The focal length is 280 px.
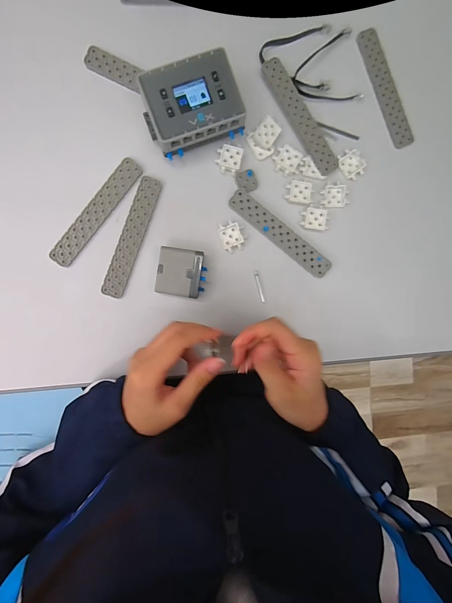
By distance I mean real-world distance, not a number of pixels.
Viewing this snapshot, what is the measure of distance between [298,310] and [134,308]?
0.208m

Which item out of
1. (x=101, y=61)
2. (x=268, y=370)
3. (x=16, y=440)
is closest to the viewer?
(x=268, y=370)

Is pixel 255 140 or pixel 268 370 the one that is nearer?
pixel 268 370

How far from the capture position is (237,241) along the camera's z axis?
0.342 metres

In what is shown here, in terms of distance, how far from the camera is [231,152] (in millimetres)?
336

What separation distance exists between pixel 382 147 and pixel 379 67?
97mm

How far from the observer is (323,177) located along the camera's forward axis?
352 mm

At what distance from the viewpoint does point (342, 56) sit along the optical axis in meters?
0.347

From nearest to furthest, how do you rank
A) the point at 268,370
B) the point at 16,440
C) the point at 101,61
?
the point at 268,370, the point at 101,61, the point at 16,440

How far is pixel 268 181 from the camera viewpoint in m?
0.351

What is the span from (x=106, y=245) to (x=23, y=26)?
303mm

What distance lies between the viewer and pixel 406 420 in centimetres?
105.2

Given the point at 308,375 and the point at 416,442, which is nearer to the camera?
the point at 308,375

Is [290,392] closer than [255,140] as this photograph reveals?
Yes

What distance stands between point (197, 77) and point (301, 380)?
326 mm

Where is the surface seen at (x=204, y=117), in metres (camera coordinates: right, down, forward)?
(-0.023, -0.196, 0.298)

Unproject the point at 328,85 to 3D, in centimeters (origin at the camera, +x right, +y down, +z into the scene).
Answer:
(12.7, -26.6, 34.4)

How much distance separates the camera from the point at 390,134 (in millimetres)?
360

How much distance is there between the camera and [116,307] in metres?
0.342

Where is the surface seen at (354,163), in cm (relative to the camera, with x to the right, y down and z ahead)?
(16.2, -17.4, 35.2)

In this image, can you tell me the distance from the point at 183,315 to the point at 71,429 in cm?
17.4

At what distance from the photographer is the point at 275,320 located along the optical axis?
0.834 ft

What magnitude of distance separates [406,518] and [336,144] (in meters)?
0.433
